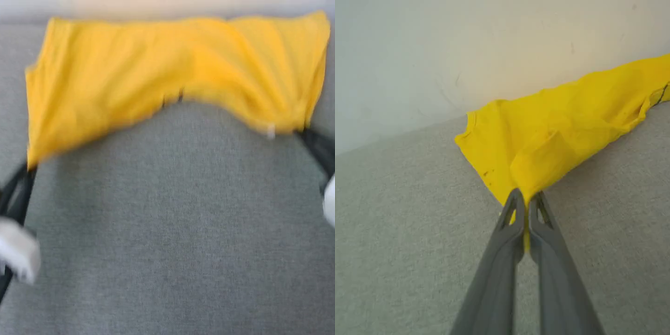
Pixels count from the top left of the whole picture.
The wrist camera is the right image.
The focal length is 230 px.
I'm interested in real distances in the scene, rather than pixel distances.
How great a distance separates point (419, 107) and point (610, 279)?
458 millimetres

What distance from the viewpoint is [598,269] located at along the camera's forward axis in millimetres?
145

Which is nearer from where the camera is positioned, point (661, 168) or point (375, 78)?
point (661, 168)

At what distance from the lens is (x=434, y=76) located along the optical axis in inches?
17.28

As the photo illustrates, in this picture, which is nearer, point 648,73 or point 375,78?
point 648,73

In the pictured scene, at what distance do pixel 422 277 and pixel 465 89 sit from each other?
0.372m

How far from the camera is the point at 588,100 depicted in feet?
0.826

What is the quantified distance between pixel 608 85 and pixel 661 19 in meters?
0.323

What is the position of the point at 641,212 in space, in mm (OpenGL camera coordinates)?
(104, -34, -160)

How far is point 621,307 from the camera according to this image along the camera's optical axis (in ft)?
0.419

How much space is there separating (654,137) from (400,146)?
0.313 meters

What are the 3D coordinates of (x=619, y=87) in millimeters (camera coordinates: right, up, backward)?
(135, 94, -249)

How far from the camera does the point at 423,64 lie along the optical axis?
0.420m

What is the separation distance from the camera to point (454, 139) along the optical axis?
11.93 inches

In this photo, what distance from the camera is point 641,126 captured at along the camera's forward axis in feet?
0.722

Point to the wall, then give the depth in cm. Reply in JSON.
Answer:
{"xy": [354, 70], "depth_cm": 41.3}

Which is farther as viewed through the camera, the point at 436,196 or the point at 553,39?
the point at 553,39

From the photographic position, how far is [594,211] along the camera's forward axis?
0.173m
